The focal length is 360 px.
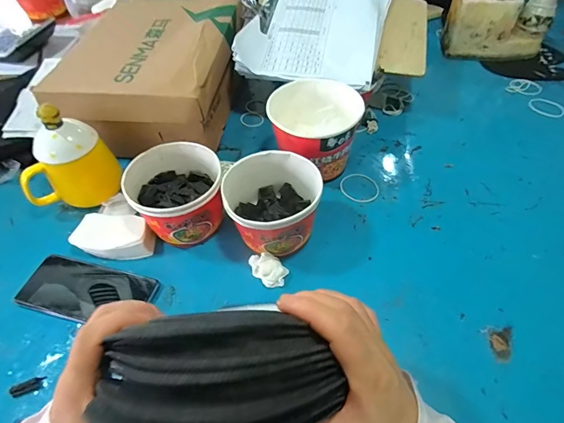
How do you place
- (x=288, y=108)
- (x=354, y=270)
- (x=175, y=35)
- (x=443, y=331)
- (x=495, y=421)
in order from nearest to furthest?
(x=495, y=421)
(x=443, y=331)
(x=354, y=270)
(x=288, y=108)
(x=175, y=35)

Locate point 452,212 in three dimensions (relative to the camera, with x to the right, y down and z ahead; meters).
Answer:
(0.246, 0.002, 0.508)

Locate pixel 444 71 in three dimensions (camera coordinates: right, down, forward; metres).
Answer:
(0.344, -0.292, 0.758)

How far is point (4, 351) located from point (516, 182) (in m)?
0.718

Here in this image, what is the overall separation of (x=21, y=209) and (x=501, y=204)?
71.1 centimetres

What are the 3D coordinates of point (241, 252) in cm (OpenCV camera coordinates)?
(-5.2, 5.6, 47.7)

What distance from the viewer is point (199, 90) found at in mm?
527

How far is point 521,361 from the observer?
0.368 meters

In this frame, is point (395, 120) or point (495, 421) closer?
point (495, 421)

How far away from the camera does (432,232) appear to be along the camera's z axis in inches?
19.15

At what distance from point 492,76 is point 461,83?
75 millimetres

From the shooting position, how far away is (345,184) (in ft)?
1.814

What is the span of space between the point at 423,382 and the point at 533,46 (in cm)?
76.8

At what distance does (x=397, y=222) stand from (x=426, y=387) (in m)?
0.221

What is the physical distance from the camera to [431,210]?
20.14 inches

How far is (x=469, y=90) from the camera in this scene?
2.337 feet

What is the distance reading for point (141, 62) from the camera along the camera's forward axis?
0.584m

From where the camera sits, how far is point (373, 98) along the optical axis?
687mm

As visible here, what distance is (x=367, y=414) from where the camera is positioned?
0.217 metres

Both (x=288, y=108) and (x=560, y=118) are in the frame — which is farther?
(x=560, y=118)

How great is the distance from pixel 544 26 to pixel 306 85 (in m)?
0.588

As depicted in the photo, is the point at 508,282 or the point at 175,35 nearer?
the point at 508,282

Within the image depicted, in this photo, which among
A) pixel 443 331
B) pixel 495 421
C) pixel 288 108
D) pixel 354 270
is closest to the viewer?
pixel 495 421
